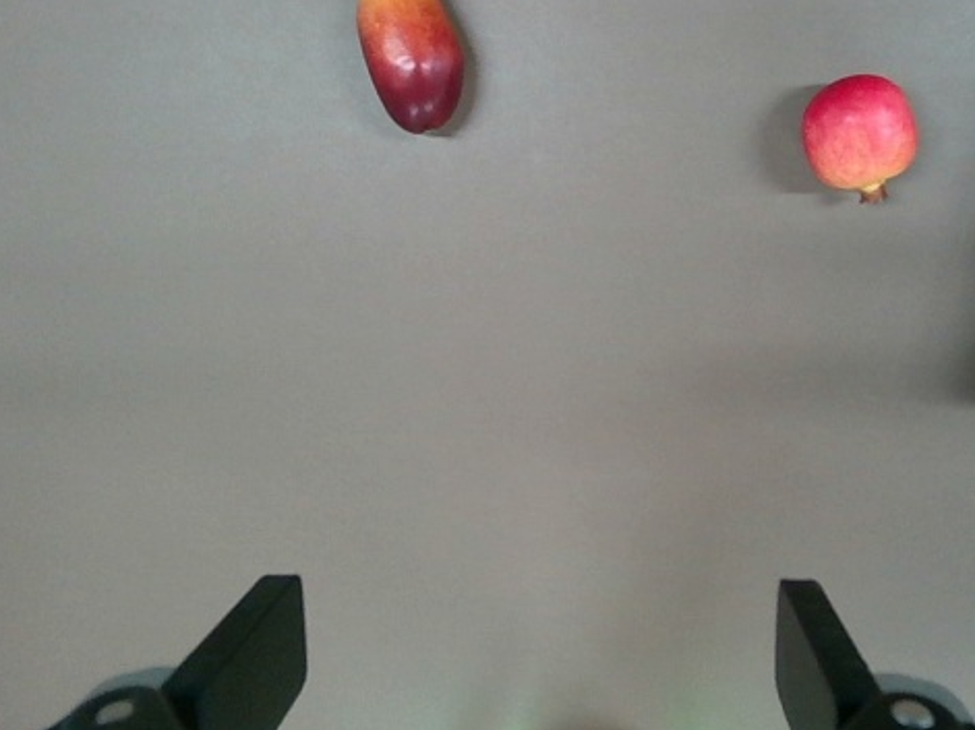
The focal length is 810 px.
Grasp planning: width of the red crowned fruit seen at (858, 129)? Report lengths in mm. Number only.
77
